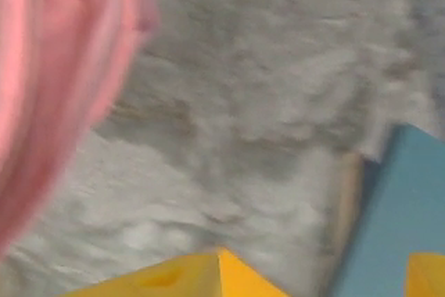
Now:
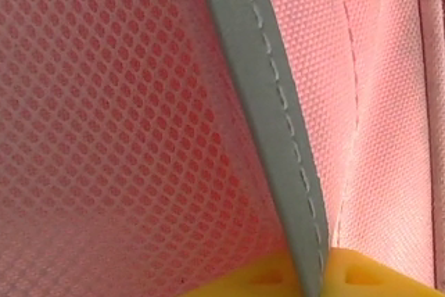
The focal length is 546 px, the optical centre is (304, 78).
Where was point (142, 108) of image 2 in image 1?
out of view
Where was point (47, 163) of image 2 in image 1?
out of view
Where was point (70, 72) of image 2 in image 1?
out of view
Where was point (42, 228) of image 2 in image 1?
out of view
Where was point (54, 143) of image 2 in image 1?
out of view
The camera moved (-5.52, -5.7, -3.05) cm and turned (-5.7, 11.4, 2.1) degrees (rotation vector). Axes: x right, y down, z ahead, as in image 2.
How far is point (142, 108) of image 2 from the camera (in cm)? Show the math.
Match in image 1: out of view, so can't triangulate
Depth by eye ≈ 8.8 cm
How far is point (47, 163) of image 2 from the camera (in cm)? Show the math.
Match in image 1: out of view, so can't triangulate
Depth by eye ≈ 8.5 cm
